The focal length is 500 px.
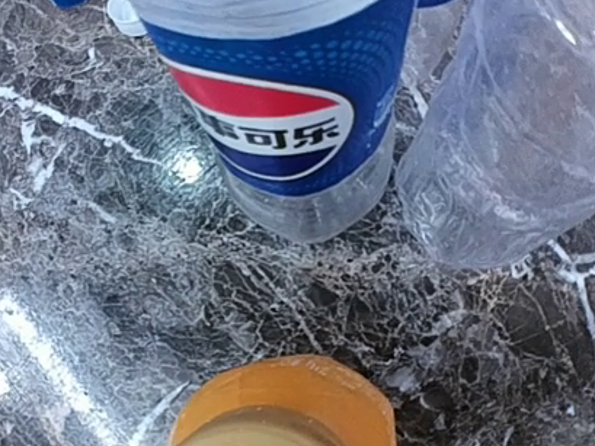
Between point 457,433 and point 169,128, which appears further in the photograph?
point 169,128

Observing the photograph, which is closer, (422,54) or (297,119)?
(297,119)

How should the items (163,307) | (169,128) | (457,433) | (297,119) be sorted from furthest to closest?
(169,128), (163,307), (457,433), (297,119)

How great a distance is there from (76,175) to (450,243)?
17.2 cm

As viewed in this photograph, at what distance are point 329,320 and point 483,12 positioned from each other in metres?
0.14

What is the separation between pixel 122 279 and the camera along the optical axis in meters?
0.21

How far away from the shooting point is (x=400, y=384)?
0.630 feet

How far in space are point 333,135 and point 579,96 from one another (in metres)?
0.06

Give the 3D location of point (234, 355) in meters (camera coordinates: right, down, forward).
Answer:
(-0.025, 0.054, 0.199)

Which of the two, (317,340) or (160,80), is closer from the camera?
(317,340)

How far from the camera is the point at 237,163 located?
0.435 ft

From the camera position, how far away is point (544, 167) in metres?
0.10

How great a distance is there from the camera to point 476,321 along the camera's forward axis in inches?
7.75

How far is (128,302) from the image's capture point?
207mm

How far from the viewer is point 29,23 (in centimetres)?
25.5

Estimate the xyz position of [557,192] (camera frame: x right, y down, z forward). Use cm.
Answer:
(5.9, -0.7, 10.3)

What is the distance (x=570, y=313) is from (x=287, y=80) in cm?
17.5

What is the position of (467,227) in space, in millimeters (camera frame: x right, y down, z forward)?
(53, 1, 150)

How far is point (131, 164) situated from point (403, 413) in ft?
0.54

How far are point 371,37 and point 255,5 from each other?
2.6cm

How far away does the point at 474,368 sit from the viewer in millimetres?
192

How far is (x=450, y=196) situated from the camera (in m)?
0.14

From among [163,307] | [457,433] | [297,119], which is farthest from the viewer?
[163,307]
